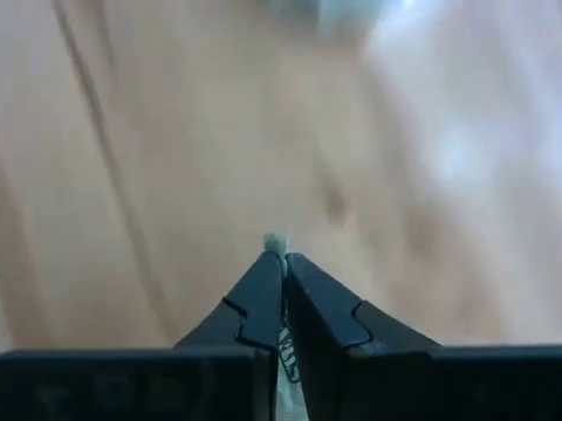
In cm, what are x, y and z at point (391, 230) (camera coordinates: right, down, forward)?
(4.9, 0.9, 17.6)

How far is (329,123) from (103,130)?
96 mm

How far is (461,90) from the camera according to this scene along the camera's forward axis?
0.700ft

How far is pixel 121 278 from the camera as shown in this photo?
0.127 metres

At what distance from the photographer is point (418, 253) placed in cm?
17.9

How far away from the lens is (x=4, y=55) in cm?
12.7

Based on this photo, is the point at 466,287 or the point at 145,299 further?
the point at 466,287

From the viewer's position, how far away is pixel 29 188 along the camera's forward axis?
0.122 m

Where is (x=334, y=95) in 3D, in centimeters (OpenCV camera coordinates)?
(2.4, -5.4, 17.9)

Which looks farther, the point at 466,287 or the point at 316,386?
the point at 466,287

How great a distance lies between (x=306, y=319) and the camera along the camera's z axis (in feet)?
0.273

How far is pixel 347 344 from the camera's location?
0.202ft

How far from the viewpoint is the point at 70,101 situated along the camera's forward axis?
0.133m

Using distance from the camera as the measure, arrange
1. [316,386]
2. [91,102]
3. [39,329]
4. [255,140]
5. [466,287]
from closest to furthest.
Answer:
[316,386] < [39,329] < [91,102] < [255,140] < [466,287]

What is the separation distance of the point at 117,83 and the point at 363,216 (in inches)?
4.54

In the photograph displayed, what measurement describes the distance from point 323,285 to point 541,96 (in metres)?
0.230

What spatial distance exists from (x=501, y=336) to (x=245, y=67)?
0.173 metres

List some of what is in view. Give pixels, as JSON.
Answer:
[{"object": "sachet", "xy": [282, 340]}]
